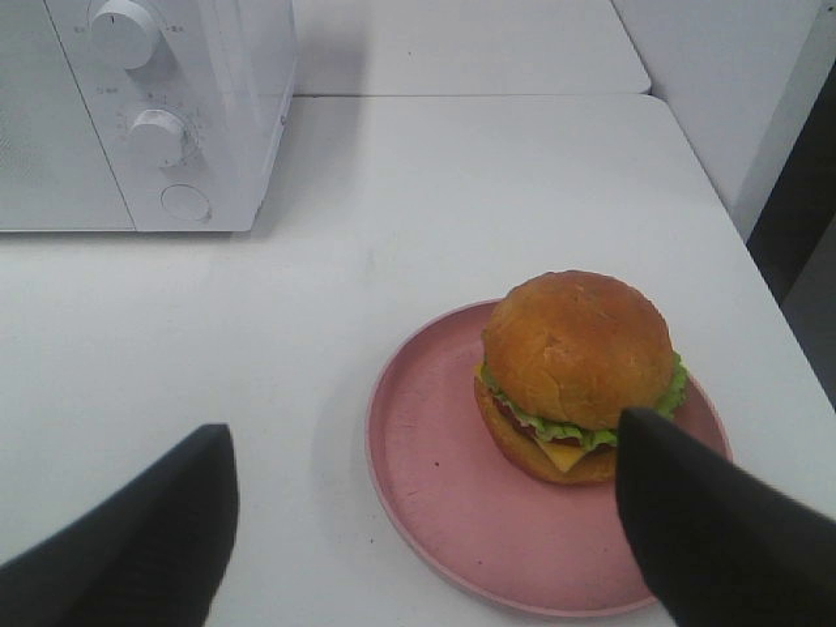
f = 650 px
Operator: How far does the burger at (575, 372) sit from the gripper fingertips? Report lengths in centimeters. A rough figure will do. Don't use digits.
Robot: Twenty-three centimetres.
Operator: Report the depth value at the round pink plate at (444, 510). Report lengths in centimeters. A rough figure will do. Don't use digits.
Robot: Thirty-seven centimetres.
